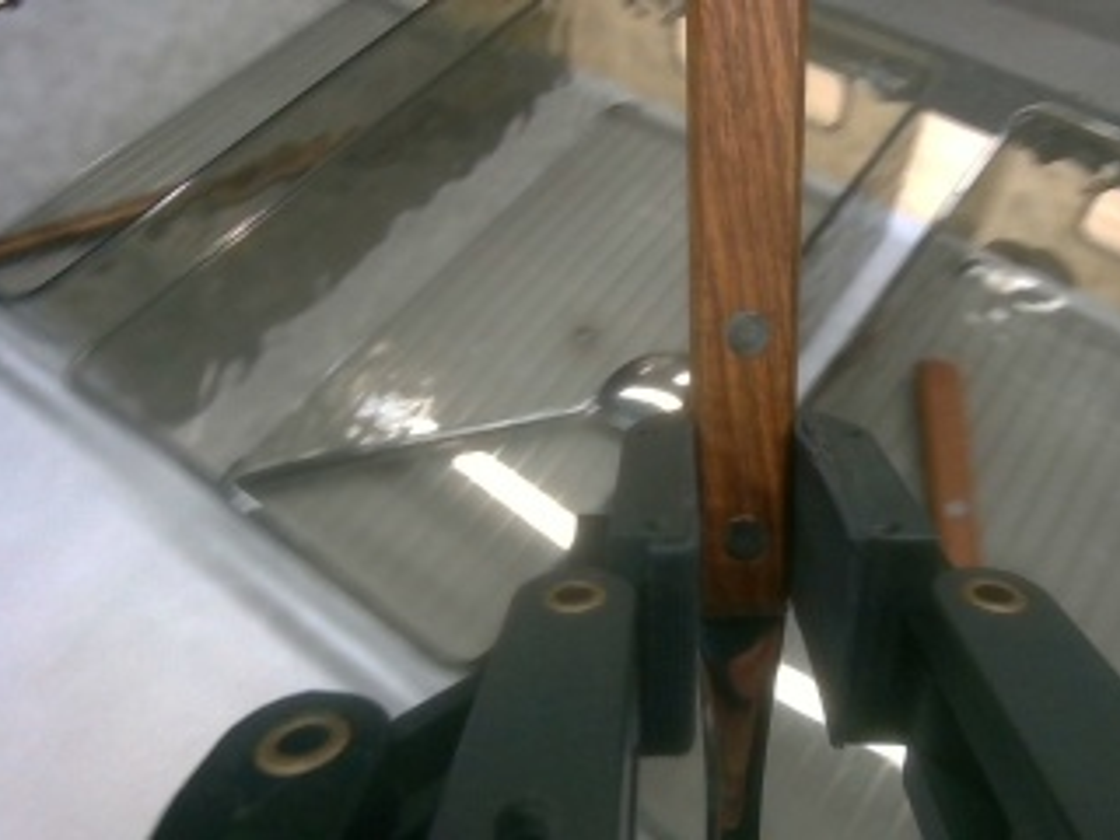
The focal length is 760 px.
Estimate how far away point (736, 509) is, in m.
0.090
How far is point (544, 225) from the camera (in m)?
0.337
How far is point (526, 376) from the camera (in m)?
0.297
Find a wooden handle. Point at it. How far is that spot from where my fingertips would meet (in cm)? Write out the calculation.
Where the fingertips would meet: at (734, 478), depth ~ 11.2 cm
Wooden handle: at (747, 260), depth ~ 8.5 cm
Ahead = object depth - fingertip depth = 8.5 - 11.2 = -2.7 cm
Right of the fingertips ~ -0.1 cm
Down from the fingertips ~ -2.6 cm
Distance = sqrt(ahead**2 + right**2 + down**2) = sqrt((-2.7)**2 + (-0.1)**2 + (-2.6)**2) = 3.7 cm
